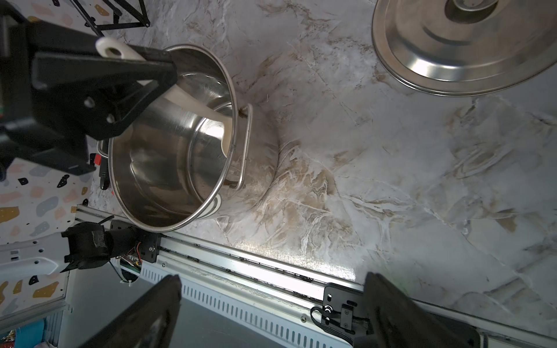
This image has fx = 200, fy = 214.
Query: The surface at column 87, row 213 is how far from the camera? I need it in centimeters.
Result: Approximately 64.0 centimeters
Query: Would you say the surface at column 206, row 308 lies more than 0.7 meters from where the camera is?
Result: Nope
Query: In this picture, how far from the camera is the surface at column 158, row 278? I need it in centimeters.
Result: Approximately 48.3 centimeters
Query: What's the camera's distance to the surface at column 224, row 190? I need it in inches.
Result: Approximately 10.0 inches
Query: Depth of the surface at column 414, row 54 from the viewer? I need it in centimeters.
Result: Approximately 30.9 centimeters
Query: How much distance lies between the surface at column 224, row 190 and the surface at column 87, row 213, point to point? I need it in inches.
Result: Approximately 26.9 inches
